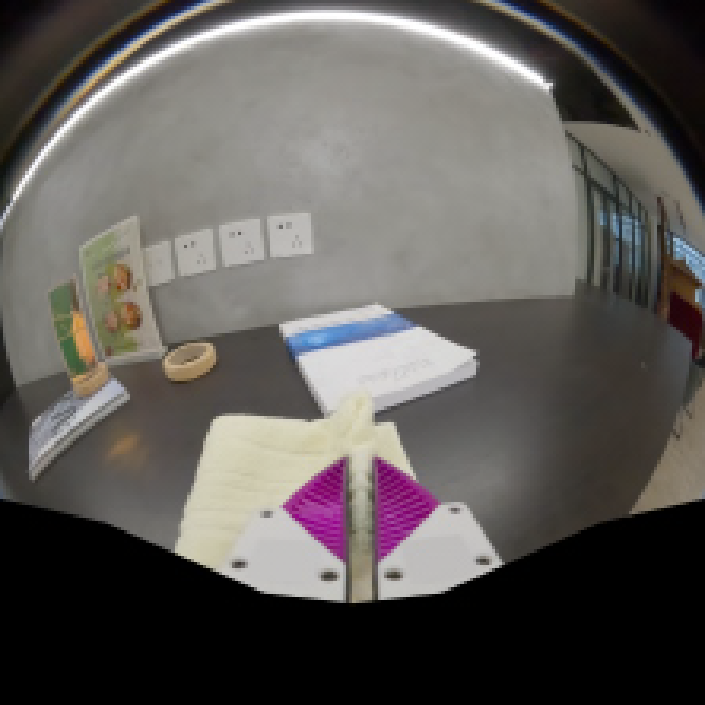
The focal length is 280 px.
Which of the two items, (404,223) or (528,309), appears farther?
(528,309)

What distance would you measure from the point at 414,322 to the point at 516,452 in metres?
0.37

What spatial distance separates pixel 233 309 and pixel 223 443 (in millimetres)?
410

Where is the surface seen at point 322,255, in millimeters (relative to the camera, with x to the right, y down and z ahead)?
(-62, -200, 549)

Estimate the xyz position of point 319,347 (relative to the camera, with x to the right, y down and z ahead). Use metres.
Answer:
(-0.051, -0.007, 0.420)

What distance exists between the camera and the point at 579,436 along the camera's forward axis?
0.22 m

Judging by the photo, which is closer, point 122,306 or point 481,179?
point 122,306

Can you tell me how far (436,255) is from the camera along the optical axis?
1.975 ft

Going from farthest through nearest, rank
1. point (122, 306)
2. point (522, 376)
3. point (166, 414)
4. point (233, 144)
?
point (122, 306), point (233, 144), point (522, 376), point (166, 414)

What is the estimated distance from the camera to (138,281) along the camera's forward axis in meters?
0.42

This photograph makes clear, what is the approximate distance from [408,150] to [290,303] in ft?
1.43

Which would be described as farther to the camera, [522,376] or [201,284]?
[201,284]

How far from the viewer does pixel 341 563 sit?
0.221ft

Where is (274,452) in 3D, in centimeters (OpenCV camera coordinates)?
(-6.3, 8.1, 21.0)

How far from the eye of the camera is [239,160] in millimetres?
424

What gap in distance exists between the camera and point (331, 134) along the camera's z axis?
0.44 meters

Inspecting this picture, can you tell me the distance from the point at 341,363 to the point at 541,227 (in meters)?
0.75

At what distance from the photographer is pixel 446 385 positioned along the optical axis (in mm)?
339

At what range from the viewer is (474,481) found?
205mm

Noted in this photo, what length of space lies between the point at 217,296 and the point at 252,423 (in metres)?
0.40

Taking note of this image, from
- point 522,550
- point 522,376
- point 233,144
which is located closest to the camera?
point 522,550

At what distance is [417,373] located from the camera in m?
0.34

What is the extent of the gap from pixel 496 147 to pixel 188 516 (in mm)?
908
